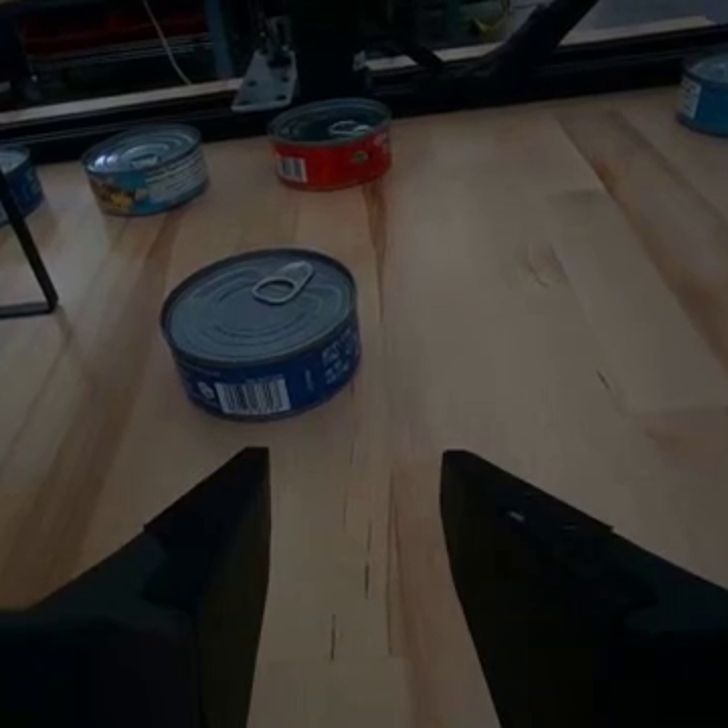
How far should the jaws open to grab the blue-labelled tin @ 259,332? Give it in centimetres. 8.1 cm
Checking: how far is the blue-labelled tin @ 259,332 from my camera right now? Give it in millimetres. 265 mm
